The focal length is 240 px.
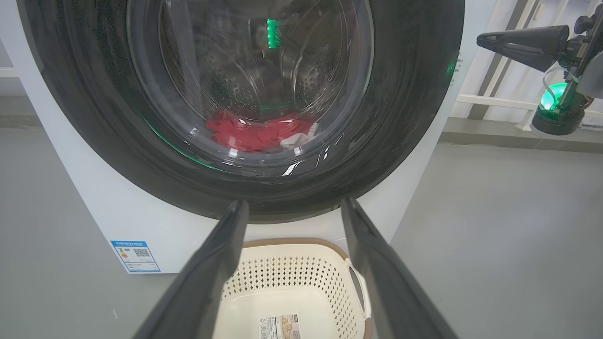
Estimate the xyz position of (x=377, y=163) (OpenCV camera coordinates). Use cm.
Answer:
(10.6, -0.9, 32.4)

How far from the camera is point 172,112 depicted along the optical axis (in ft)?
1.025

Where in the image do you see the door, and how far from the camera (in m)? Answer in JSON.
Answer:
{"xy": [403, 117], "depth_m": 0.292}

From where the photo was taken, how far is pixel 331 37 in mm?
288

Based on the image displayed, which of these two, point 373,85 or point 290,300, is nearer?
point 373,85

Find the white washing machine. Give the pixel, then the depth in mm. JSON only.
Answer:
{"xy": [116, 208], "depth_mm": 372}

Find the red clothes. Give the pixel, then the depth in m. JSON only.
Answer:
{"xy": [249, 133], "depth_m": 0.378}

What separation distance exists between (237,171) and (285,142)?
8.8 centimetres

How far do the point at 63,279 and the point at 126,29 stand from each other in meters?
0.565

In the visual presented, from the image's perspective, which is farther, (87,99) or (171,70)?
(171,70)

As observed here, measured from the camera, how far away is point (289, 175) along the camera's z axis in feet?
1.175

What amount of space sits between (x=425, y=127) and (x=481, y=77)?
1125 mm

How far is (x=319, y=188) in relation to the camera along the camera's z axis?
0.347 metres

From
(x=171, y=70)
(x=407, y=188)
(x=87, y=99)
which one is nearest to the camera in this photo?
(x=87, y=99)

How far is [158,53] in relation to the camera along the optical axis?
0.283 meters

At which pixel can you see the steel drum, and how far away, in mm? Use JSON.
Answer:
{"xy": [245, 78], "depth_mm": 333}

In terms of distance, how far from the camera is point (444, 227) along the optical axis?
679 millimetres

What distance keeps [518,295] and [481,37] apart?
0.590 metres

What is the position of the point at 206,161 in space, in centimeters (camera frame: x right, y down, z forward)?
(-14.0, -1.3, 34.3)

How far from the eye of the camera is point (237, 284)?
47.4cm

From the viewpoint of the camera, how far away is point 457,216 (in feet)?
2.343
